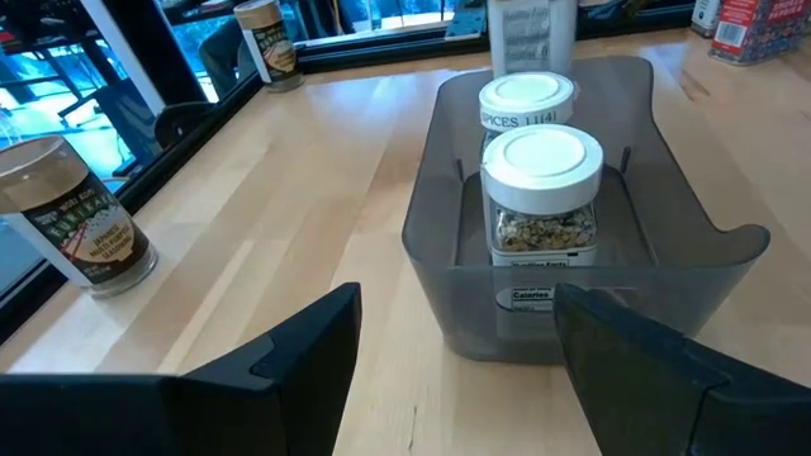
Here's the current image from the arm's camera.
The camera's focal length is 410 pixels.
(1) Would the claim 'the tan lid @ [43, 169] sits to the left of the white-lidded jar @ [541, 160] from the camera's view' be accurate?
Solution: yes
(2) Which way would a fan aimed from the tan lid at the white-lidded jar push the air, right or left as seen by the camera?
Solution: right
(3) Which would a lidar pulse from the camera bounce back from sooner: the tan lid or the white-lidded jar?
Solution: the white-lidded jar
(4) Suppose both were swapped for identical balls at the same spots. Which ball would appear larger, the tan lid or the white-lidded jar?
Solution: the white-lidded jar
